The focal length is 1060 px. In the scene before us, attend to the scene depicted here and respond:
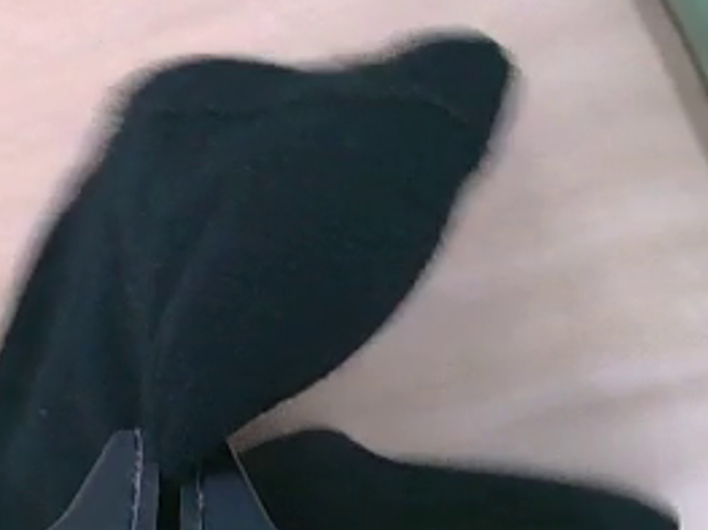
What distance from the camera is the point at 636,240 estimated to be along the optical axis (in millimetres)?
268

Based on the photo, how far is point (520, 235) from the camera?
27.2 centimetres

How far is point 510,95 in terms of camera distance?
27.6 cm

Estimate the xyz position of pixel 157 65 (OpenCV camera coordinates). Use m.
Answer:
(-0.056, -0.057, 0.301)

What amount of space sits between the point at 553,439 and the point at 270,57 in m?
0.127

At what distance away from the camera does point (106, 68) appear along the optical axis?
30.4cm

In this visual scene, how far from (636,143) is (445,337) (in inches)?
2.63

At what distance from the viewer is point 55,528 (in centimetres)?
10.2

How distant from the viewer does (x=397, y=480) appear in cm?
25.0

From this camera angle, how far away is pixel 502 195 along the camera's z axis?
10.86 inches

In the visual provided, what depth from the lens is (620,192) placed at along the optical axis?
0.272 meters

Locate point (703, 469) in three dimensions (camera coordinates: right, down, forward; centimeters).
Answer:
(7.8, 4.7, 25.0)

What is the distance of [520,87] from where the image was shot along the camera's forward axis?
0.284 metres

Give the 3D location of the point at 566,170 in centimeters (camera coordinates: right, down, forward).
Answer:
(5.2, -2.3, 27.5)
